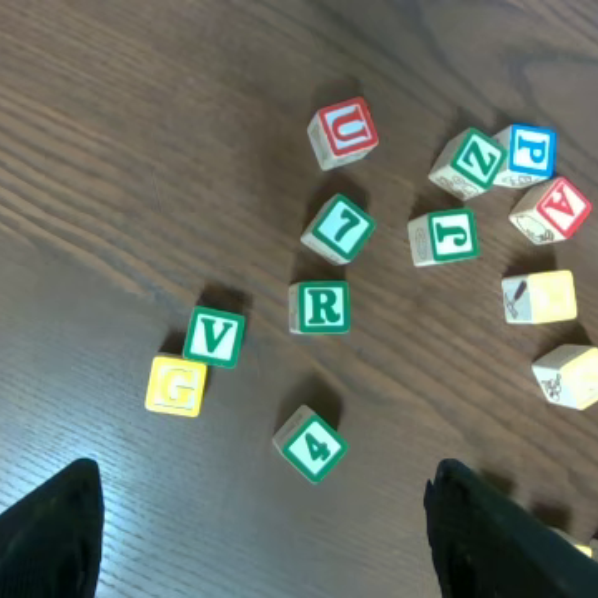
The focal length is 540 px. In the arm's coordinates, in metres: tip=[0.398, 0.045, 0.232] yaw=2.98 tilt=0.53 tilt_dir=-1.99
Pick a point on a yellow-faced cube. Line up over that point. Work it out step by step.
Yellow-faced cube: pixel (175, 387)
Going straight down, the gripper lands at: (201, 380)
Error right in the picture ≈ -0.014 m
Error up in the picture ≈ -0.004 m
Picture right, in the arm's axes = (cos(yaw), sin(yaw)) = (cos(2.98), sin(2.98)) = (-0.987, 0.161)
Picture up, in the arm's axes = (-sin(yaw), cos(yaw)) = (-0.161, -0.987)
Move = error right · picture right + error up · picture up = -0.014 · (-0.987, 0.161) + (-0.004) · (-0.161, -0.987) = (0.014, 0.002) m
Target = tip + move = (0.398, 0.045) + (0.014, 0.002) = (0.412, 0.047) m
Length of the move = √(0.014² + 0.002²) = 0.014 m
Lined up to begin with (within 0.02 m)? 0.014 < 0.02, so yes
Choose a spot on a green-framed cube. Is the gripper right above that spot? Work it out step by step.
Green-framed cube: pixel (218, 326)
Going straight down, the gripper lands at: (201, 380)
Error right in the picture ≈ 0.009 m
Error up in the picture ≈ 0.030 m
Picture right, in the arm's axes = (cos(yaw), sin(yaw)) = (cos(2.98), sin(2.98)) = (-0.987, 0.161)
Picture up, in the arm's axes = (-sin(yaw), cos(yaw)) = (-0.161, -0.987)
Move = error right · picture right + error up · picture up = 0.009 · (-0.987, 0.161) + 0.030 · (-0.161, -0.987) = (-0.014, -0.028) m
Target = tip + move = (0.398, 0.045) + (-0.014, -0.028) = (0.384, 0.017) m
Length of the move = √((-0.014)² + (-0.028)²) = 0.031 m
Lined up (within 0.02 m)? 0.031 ≥ 0.02, so no
